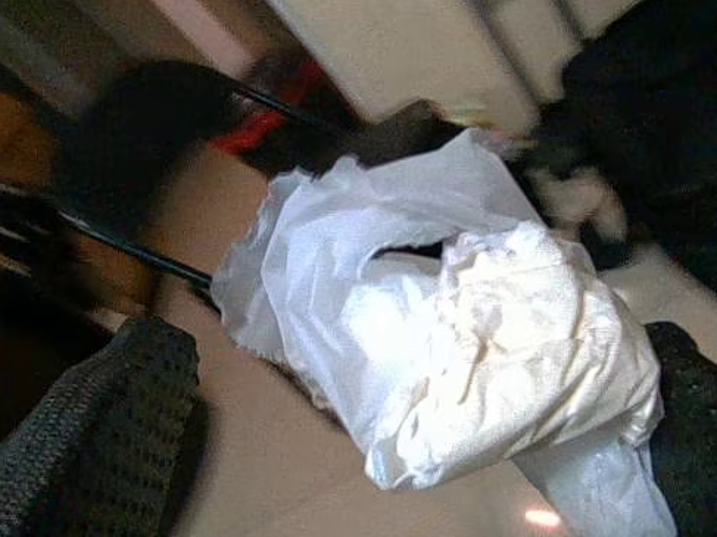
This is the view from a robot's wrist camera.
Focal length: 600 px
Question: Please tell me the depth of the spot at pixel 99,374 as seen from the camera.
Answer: Approximately 7.3 cm.

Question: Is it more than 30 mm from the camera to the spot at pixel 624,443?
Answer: Yep.

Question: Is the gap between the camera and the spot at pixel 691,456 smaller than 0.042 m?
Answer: Nope.

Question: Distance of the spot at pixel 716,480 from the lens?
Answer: Approximately 7.0 cm.

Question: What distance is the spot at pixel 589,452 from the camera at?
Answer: Approximately 8.4 cm.

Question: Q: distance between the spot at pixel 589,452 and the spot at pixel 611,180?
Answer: Approximately 85.5 cm.

